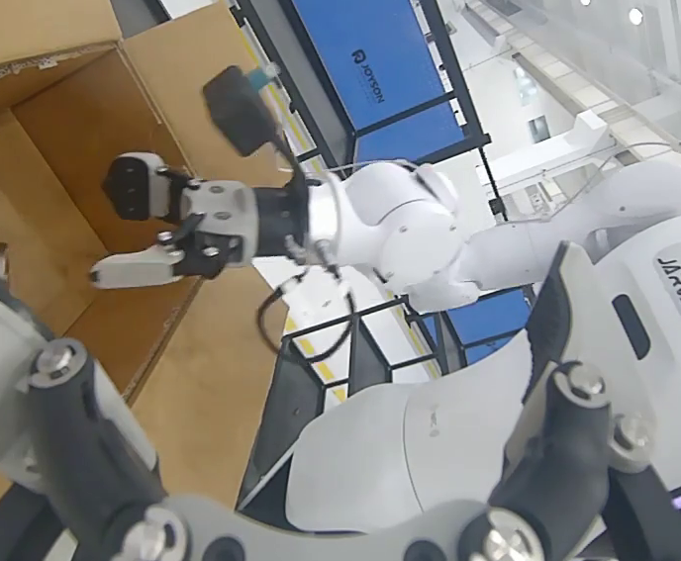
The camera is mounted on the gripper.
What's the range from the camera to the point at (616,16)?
around 537.2 centimeters
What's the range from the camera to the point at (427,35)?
around 282.4 centimeters
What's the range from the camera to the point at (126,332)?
around 41.9 centimeters
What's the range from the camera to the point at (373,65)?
around 294.8 centimeters
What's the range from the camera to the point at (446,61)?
around 102.2 centimeters
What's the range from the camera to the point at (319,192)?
around 36.5 centimeters
